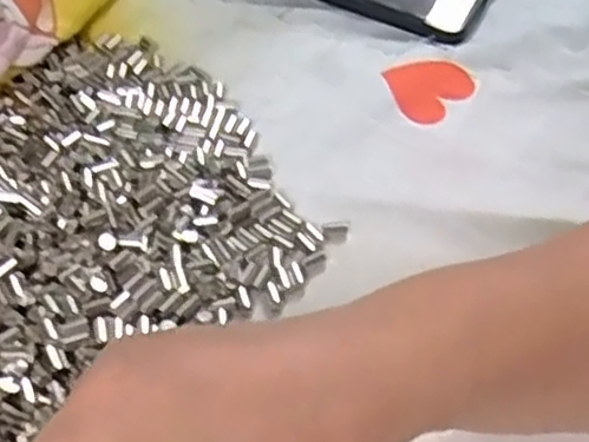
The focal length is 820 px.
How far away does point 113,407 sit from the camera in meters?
0.20

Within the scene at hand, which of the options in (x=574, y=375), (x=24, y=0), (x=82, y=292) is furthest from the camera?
(x=24, y=0)

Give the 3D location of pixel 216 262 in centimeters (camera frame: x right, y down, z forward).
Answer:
(-3.2, 1.7, 33.8)

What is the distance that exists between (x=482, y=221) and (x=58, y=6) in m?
0.24

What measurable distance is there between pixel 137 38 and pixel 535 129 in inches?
8.30

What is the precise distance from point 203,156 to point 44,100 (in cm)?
8.0

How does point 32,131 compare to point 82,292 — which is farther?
point 32,131

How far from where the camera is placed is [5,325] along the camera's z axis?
1.016 feet

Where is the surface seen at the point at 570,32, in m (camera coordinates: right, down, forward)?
(0.147, -0.101, 0.428)

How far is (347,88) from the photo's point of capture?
1.321 feet

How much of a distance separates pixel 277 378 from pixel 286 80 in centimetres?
22.7

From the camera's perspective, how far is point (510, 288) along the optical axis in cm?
23.7

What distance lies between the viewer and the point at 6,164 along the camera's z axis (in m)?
0.35

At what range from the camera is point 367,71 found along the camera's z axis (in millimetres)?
412

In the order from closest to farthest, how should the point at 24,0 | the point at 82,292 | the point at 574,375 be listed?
1. the point at 574,375
2. the point at 82,292
3. the point at 24,0

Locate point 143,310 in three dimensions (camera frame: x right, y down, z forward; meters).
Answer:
(-0.058, 0.035, 0.322)

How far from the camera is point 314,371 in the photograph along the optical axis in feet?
0.70

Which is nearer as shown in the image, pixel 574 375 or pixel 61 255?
pixel 574 375

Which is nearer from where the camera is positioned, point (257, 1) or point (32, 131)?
point (32, 131)

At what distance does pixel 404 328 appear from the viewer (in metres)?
0.22

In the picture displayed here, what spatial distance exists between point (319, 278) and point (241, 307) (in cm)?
3.5

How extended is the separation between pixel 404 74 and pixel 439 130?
0.04 meters

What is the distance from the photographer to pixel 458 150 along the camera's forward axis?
0.38 m
